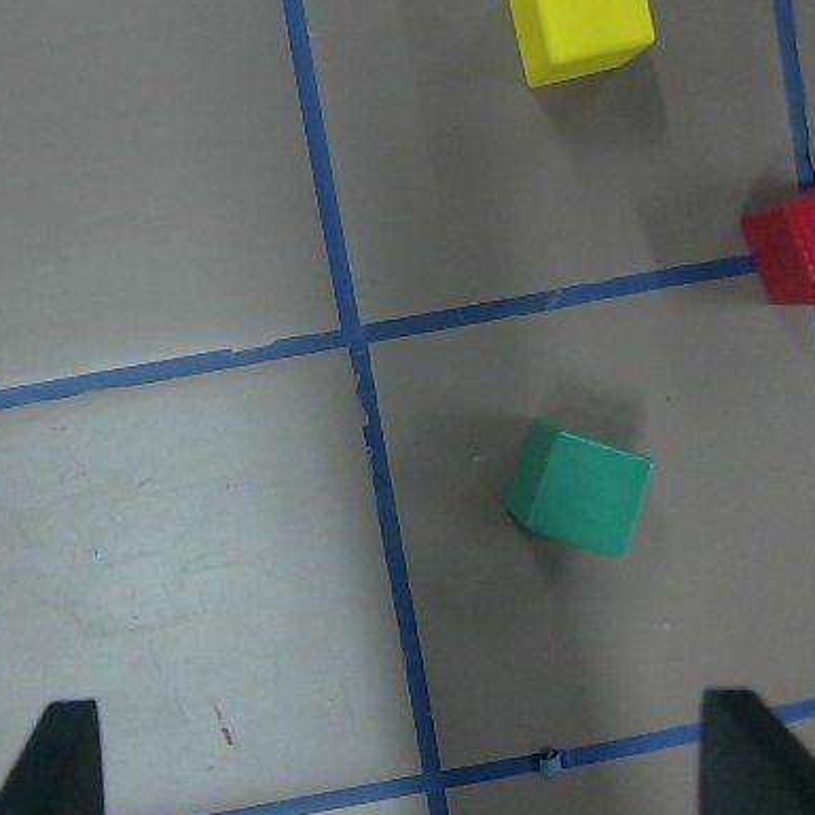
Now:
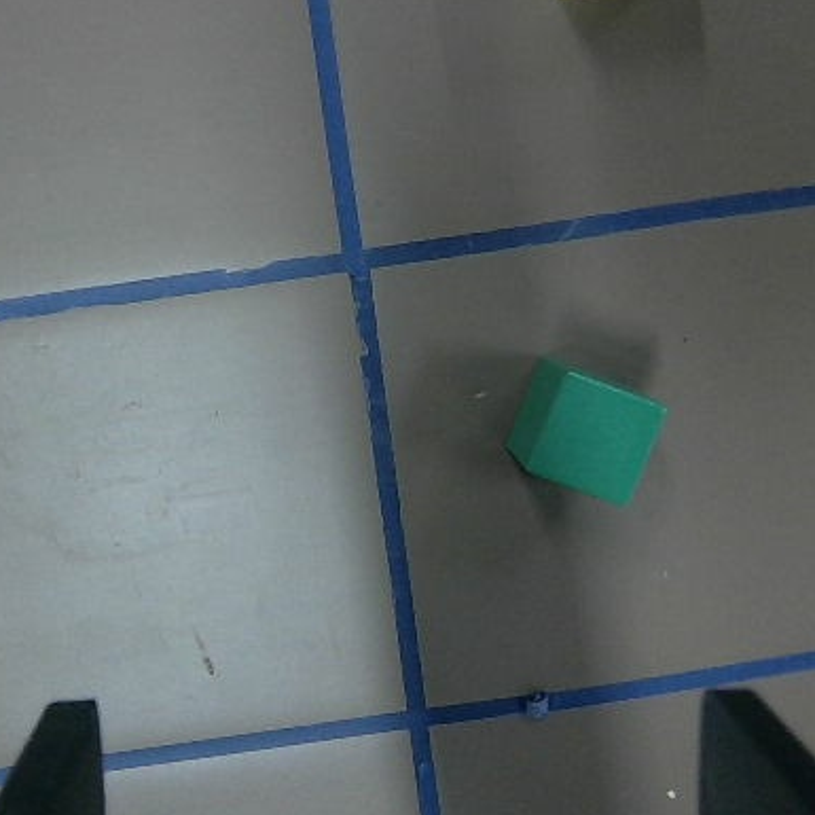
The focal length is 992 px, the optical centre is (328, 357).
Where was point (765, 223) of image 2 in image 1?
[735, 286]
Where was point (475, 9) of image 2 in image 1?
[454, 102]
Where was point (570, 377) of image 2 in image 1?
[562, 438]
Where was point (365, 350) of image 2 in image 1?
[366, 420]
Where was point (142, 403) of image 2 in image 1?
[157, 479]
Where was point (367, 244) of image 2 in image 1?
[364, 320]
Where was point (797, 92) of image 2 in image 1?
[755, 165]
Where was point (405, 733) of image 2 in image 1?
[422, 797]
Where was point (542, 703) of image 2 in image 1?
[555, 761]
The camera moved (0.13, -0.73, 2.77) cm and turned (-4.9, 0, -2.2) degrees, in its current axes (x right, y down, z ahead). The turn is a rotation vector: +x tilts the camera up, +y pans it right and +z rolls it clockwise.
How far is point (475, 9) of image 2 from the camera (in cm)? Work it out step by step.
Match in image 1: (454, 102)
Lens distortion: small
Without the rotation = (454, 102) rotated by (4.9, 0, 2.2) degrees = (469, 15)
Disparity in x = 469 - 475 = -6 px, too small to triangulate
Depth ≈ 45.1 cm
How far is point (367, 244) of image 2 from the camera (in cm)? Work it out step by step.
Match in image 1: (364, 320)
Lens distortion: small
Without the rotation = (364, 320) rotated by (4.9, 0, 2.2) degrees = (367, 236)
Disparity in y = 236 - 244 = -8 px, too small to triangulate
Depth ≈ 47.3 cm
